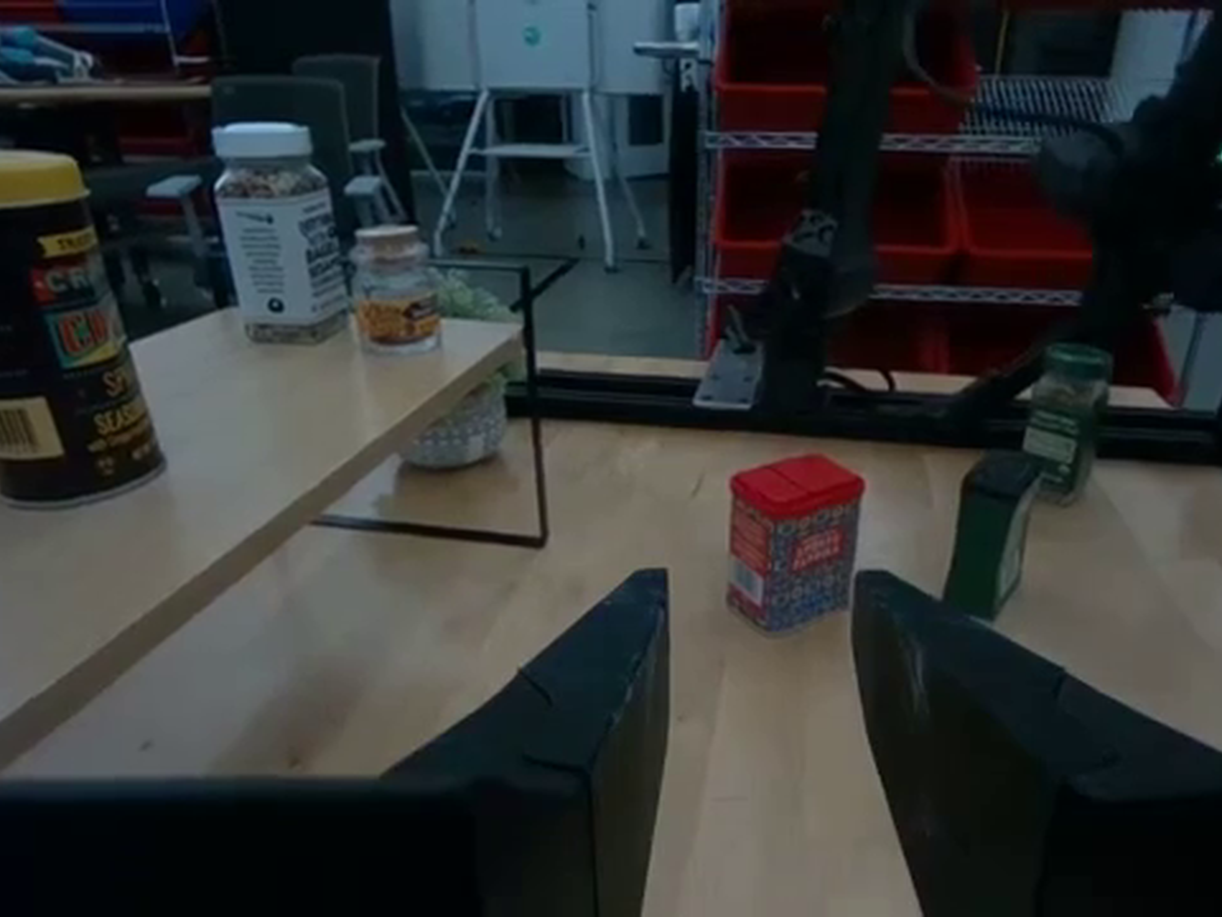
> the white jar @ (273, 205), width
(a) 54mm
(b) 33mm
a
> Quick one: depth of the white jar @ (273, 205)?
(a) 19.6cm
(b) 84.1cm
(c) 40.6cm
c
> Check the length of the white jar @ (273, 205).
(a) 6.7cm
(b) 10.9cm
b
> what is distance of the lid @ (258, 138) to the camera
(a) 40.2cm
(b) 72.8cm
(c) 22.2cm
a
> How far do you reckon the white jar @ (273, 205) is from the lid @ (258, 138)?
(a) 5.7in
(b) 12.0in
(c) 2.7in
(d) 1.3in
d
